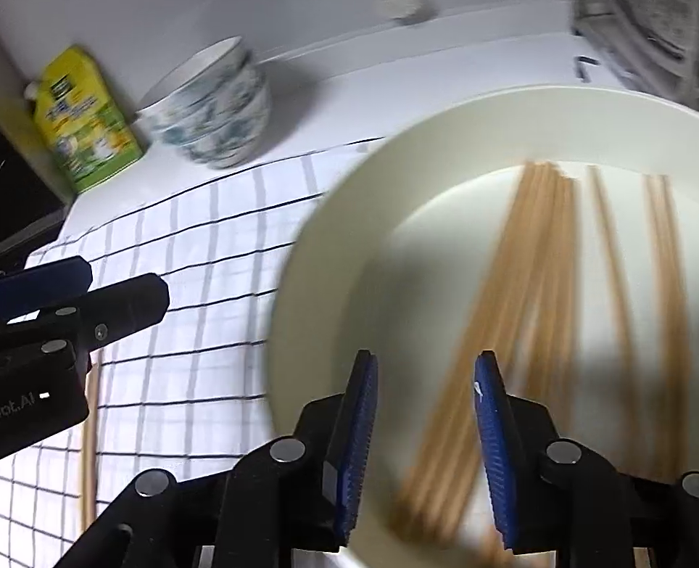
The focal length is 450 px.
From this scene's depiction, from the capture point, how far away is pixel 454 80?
0.40 metres

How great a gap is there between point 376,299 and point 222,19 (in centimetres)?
36.7

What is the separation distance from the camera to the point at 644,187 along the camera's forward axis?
23.6cm

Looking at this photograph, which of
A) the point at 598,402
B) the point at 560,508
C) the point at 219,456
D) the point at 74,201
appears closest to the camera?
the point at 560,508

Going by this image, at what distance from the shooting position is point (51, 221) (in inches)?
20.70

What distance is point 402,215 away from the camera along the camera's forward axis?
0.28 meters

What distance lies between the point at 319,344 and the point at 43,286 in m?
0.15

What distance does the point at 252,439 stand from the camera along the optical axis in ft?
0.88

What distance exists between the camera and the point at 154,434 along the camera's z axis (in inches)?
11.49

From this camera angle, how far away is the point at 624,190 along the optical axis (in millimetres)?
241

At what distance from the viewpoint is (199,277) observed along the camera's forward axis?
0.36 metres

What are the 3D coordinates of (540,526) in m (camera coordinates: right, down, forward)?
(0.030, 0.041, 0.061)

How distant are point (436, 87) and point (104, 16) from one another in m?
0.39

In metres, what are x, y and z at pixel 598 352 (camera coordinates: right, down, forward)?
(0.125, 0.037, 0.200)

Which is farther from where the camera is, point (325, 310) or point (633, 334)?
point (325, 310)

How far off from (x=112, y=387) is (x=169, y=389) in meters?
0.07

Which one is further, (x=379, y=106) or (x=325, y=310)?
(x=379, y=106)

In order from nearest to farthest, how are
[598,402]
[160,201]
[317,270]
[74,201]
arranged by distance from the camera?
[598,402] → [317,270] → [160,201] → [74,201]

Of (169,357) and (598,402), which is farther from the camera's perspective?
(169,357)

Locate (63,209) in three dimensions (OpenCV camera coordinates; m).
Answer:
(-0.403, -0.096, 0.521)

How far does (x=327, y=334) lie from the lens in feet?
0.81

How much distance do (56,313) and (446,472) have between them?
0.18 m

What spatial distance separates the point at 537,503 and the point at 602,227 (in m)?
0.22
